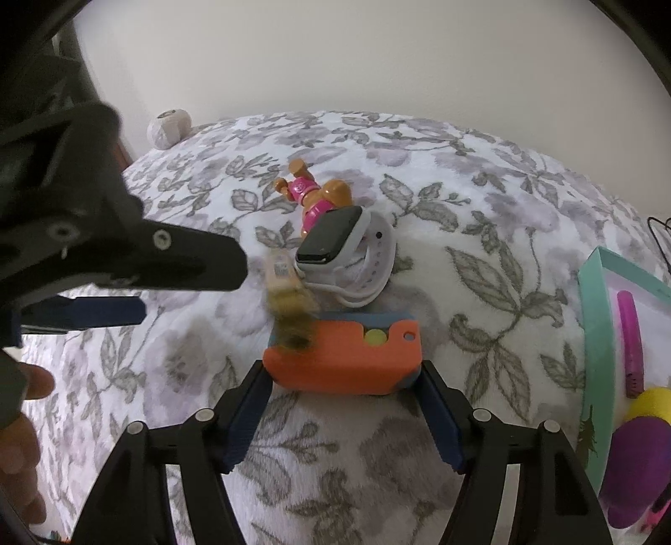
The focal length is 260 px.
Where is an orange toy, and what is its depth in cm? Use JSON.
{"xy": [339, 364], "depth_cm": 9.9}
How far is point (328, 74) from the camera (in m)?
0.302
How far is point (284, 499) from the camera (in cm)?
9.3
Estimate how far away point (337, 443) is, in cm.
10.6
